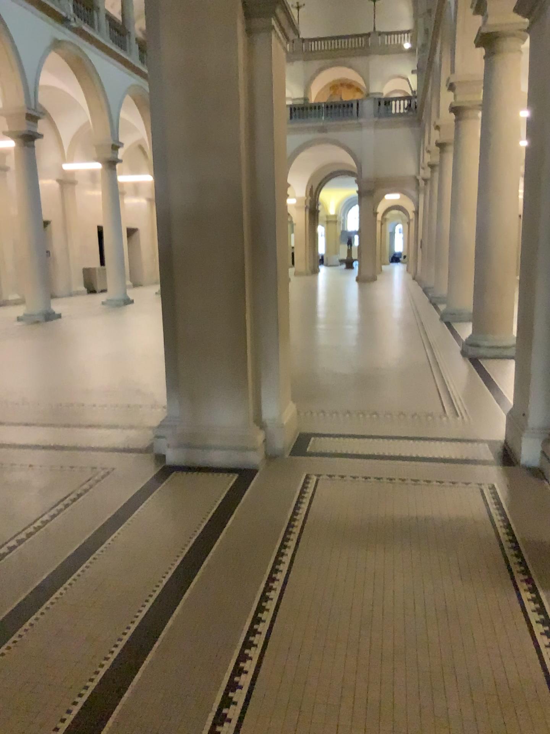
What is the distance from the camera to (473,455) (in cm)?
438

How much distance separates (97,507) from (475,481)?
2392 mm

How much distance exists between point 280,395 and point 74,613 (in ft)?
7.81

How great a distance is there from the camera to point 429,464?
14.0ft

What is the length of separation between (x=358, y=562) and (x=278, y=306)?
2168 mm

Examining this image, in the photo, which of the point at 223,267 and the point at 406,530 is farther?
the point at 223,267

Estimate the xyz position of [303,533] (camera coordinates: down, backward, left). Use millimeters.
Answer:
(942, -3311, -161)

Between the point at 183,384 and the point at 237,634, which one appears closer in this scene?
the point at 237,634

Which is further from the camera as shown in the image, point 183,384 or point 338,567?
point 183,384

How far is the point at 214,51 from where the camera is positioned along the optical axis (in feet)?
13.3

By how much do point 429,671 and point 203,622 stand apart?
3.01 ft

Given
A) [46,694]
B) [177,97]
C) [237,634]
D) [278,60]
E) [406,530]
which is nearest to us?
[46,694]

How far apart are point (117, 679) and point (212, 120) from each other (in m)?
3.34

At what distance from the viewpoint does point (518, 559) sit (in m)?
2.94

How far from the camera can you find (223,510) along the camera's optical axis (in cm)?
363

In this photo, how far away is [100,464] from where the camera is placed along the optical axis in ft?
14.4

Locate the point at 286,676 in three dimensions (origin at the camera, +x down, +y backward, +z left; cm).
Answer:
(114, -219, -5)

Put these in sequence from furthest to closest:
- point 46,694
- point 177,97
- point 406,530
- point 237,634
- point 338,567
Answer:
1. point 177,97
2. point 406,530
3. point 338,567
4. point 237,634
5. point 46,694

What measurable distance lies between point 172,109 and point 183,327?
1464mm

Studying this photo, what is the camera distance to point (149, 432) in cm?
489

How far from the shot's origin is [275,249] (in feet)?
14.8

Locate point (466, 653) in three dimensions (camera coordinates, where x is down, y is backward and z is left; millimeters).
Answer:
(1103, -2293, -723)

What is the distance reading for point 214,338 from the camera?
433cm
